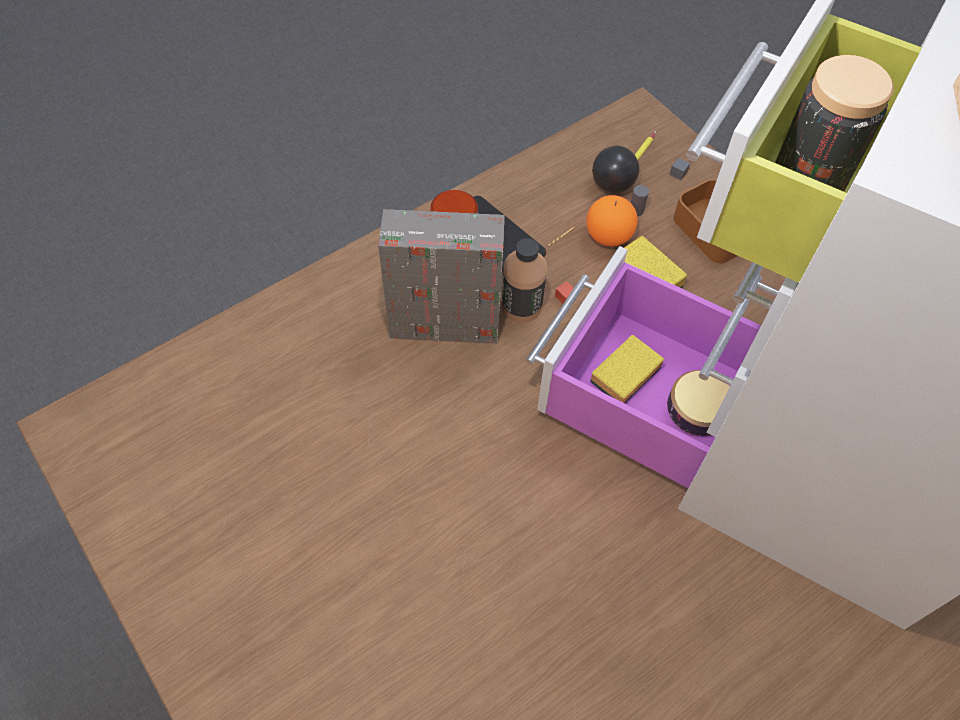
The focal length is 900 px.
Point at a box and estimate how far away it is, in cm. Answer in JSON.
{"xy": [442, 274], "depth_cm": 114.2}
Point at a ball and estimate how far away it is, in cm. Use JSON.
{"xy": [615, 169], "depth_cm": 136.7}
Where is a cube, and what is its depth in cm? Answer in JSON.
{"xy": [679, 169], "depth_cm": 142.6}
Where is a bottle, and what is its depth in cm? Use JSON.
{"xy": [524, 282], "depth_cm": 121.4}
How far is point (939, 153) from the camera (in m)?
0.651
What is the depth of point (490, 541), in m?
1.125
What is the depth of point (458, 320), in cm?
123.0
